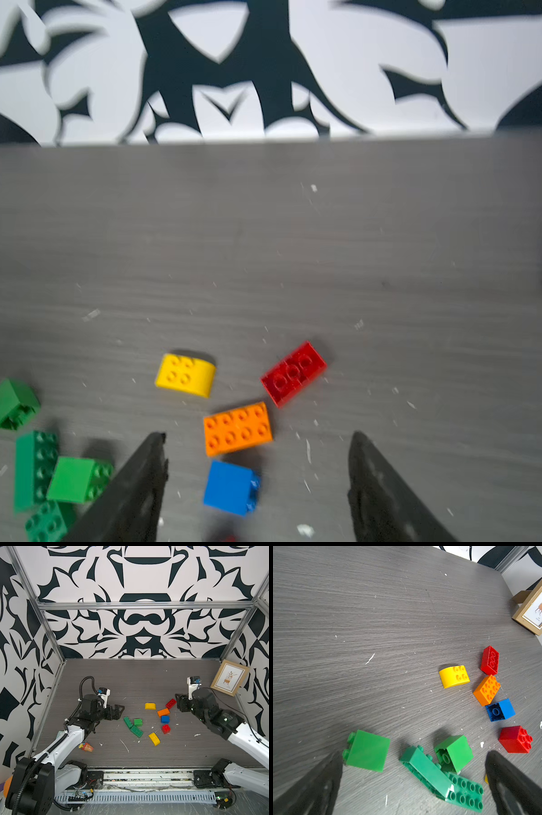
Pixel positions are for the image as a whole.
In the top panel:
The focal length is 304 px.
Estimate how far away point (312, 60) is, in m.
0.463
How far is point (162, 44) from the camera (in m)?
0.479
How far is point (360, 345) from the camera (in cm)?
32.1
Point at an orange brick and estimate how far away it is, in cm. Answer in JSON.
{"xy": [237, 429], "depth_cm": 28.2}
